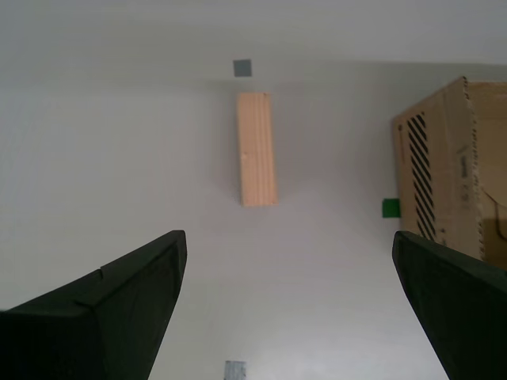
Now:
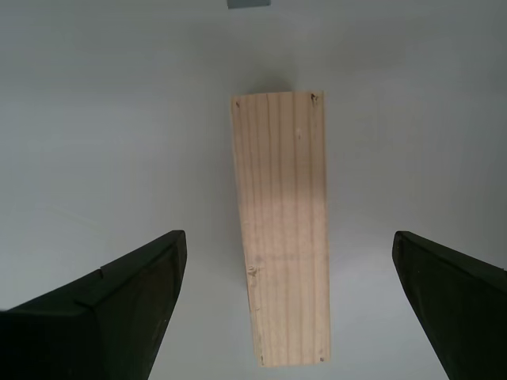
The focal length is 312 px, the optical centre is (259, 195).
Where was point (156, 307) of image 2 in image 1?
on the gripper
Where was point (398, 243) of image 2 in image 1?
on the gripper
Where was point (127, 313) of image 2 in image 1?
on the gripper
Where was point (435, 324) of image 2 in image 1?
on the gripper
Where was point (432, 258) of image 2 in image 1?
on the gripper
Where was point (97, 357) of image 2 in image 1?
on the gripper
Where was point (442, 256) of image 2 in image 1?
on the gripper
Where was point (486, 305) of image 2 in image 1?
on the gripper
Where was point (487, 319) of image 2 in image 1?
on the gripper
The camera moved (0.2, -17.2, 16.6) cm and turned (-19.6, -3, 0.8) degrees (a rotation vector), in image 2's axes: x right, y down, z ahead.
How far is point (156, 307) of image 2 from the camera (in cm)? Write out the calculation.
Match in image 1: it moves with the camera, so can't triangulate
Depth by eye ≈ 8.2 cm
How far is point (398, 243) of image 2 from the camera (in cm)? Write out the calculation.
Match in image 1: it moves with the camera, so can't triangulate
Depth by eye ≈ 10.3 cm
